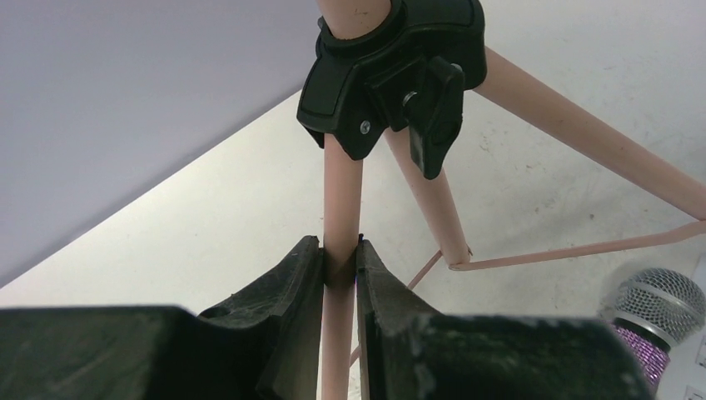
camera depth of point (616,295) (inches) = 11.0
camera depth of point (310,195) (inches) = 17.3
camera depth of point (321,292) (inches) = 4.9
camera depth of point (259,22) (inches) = 17.0
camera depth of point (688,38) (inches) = 14.6
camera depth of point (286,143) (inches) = 19.1
